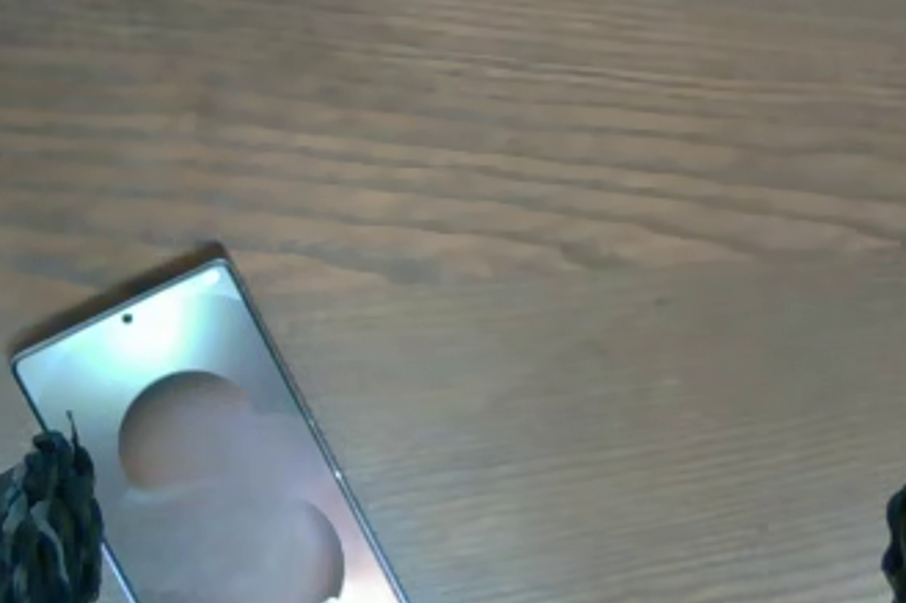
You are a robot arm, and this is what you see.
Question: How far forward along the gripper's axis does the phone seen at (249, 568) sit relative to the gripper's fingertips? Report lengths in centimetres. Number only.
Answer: 15.0

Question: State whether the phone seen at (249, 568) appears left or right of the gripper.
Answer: left

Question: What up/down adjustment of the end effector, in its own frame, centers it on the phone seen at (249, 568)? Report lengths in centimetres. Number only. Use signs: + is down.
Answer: 17.7

